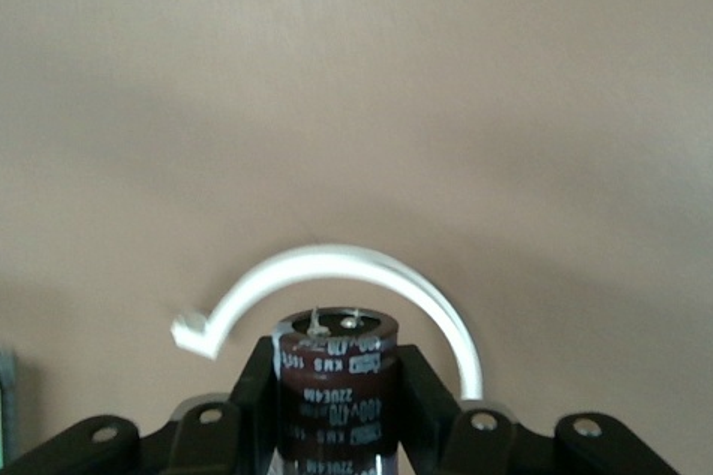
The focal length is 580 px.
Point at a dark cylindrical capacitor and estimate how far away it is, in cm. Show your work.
Location: (337, 370)
Opposite edges: (280, 415), (396, 415)
Size in pixels = 396 - 280 = 116 px
Physical size ≈ 2.7 cm
Depth = focal length · physical size / size in pixels = 580 · 2.7 / 116 = 13.5 cm
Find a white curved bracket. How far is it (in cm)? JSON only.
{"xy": [198, 333], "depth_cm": 33.1}
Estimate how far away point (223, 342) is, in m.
0.357
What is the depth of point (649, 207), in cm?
31.5
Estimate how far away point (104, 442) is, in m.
0.106
